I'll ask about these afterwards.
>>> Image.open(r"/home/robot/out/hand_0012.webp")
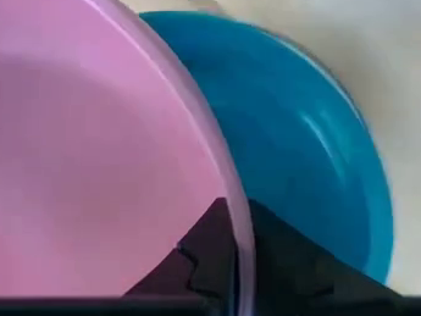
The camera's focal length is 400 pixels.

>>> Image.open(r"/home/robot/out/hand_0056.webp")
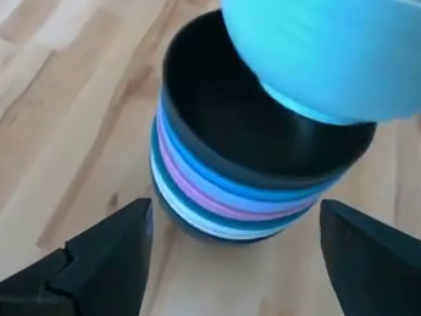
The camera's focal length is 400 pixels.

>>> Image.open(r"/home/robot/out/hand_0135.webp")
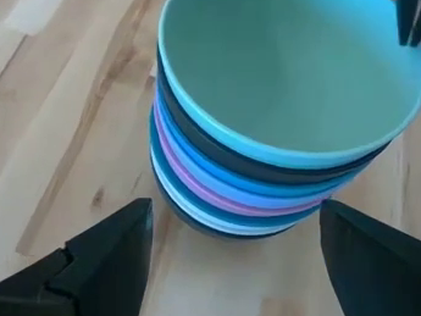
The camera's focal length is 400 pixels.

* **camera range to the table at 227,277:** 383 mm
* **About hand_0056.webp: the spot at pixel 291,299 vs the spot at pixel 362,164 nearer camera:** The spot at pixel 291,299
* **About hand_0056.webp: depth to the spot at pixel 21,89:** 454 mm
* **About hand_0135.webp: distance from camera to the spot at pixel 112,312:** 74 mm
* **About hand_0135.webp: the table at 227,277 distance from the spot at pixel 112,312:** 323 mm
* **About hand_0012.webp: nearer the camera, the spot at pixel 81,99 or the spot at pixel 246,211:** The spot at pixel 246,211
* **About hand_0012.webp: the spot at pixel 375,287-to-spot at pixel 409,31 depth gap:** 153 mm
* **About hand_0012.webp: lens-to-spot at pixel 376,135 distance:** 236 mm
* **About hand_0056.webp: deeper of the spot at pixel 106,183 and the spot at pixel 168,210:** The spot at pixel 106,183
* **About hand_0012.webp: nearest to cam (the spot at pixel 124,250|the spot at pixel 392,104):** The spot at pixel 124,250
